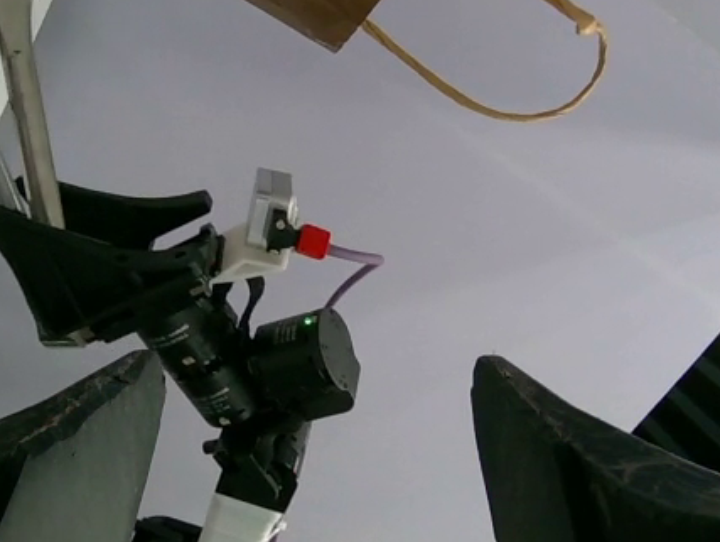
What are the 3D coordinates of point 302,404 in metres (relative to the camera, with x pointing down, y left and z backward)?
(0.091, 0.039, -0.446)

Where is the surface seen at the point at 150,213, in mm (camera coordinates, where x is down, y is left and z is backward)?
(-38, 139, -438)

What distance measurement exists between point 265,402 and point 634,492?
39.9 centimetres

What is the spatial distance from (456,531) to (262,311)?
450 millimetres

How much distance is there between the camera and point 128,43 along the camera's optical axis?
0.757m

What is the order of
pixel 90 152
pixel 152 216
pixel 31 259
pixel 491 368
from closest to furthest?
pixel 491 368
pixel 31 259
pixel 152 216
pixel 90 152

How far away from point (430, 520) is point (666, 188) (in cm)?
56.9

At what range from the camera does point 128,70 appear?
766mm

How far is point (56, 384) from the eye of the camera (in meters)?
0.891

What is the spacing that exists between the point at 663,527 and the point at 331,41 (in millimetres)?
240

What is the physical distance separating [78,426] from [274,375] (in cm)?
33.7

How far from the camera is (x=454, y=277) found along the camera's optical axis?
0.873m

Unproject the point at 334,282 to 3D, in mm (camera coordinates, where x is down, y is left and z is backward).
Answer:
(16, 33, -858)

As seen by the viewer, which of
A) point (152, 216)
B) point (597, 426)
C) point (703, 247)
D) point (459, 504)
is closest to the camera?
point (597, 426)

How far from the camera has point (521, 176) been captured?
2.771 ft

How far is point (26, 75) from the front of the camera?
0.352 meters

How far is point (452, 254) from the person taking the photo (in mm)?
864

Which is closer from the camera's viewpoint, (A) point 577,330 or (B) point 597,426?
(B) point 597,426

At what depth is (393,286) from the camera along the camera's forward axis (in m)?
0.869

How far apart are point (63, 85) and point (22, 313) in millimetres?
306

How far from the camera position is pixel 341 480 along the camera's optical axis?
0.947m

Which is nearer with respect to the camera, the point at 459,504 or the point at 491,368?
the point at 491,368
